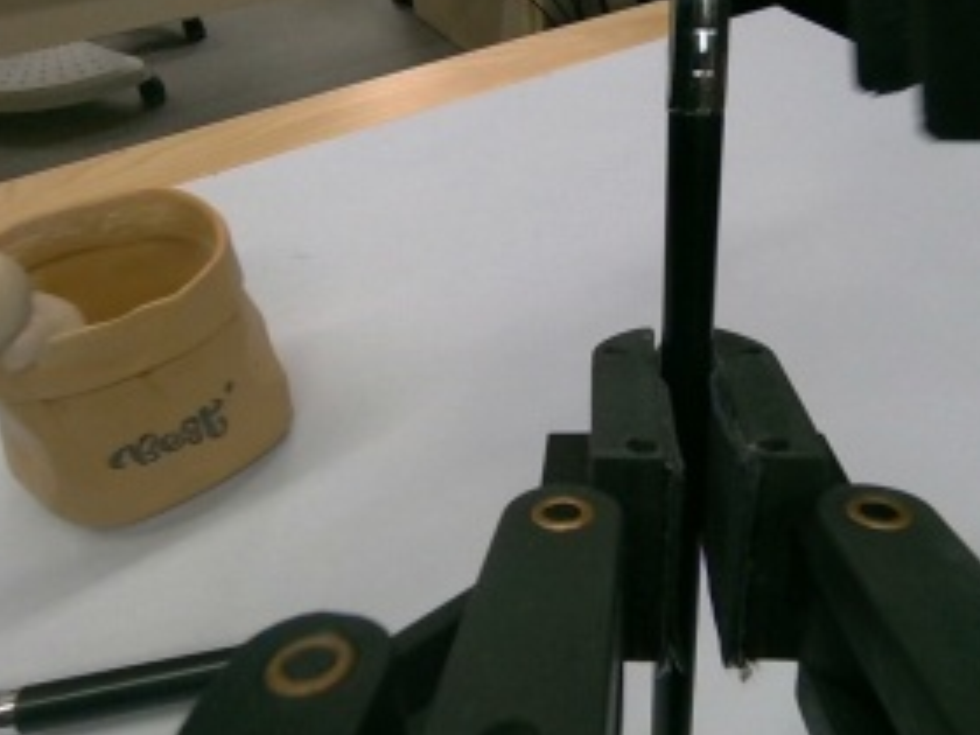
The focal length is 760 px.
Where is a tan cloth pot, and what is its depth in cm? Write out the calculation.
Location: (148, 411)
Edges: (59, 212), (176, 501)
Size in the image = sqrt((176 - 59)^2 + (501 - 212)^2) = 312 px
Actual size ≈ 9.6 cm
Depth = focal length * actual size / size in the image = 760 * 9.6 / 312 = 23.4 cm
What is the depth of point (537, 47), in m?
0.55
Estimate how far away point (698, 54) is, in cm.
8.4
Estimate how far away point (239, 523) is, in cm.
24.3
